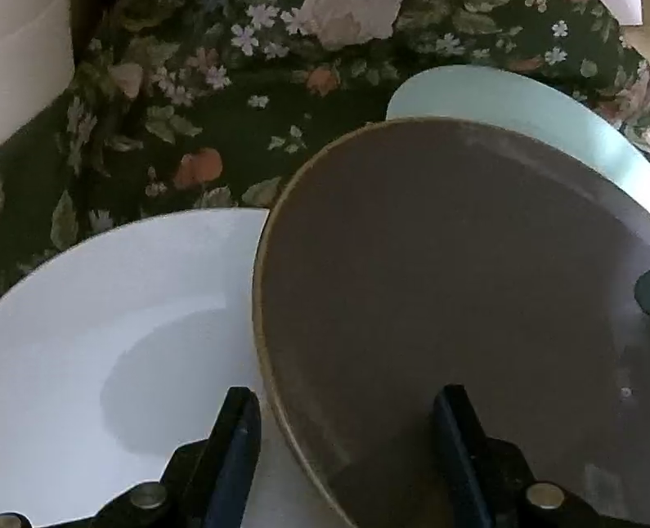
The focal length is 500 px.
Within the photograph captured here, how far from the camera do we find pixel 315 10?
21.8 cm

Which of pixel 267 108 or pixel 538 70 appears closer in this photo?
pixel 267 108

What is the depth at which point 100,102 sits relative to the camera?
0.516ft

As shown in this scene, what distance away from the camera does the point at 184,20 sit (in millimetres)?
218

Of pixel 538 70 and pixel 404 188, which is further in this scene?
pixel 538 70

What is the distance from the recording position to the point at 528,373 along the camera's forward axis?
15.3cm

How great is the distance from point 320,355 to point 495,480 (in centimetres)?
5.7

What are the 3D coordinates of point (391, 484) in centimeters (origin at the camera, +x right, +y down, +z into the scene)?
(1.5, 5.1, 10.8)

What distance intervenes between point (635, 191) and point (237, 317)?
0.248 metres

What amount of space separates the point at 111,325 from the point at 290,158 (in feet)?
0.375

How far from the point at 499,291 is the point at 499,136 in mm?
67

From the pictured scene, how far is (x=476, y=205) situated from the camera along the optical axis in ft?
0.610

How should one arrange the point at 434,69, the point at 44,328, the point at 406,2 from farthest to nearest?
the point at 434,69 → the point at 406,2 → the point at 44,328

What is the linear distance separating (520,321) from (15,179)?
0.168 meters

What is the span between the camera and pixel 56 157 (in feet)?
0.432

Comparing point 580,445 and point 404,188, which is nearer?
point 580,445

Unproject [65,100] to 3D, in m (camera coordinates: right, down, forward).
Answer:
(-0.080, -0.050, 0.133)

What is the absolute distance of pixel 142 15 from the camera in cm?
20.9

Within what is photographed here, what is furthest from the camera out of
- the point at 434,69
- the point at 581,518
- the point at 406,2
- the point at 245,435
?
the point at 434,69

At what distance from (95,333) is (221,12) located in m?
0.168

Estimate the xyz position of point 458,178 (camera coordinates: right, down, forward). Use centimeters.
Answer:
(5.1, -3.3, 18.6)

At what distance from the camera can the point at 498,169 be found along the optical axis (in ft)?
0.634

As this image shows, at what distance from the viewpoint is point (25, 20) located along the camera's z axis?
10.2 cm
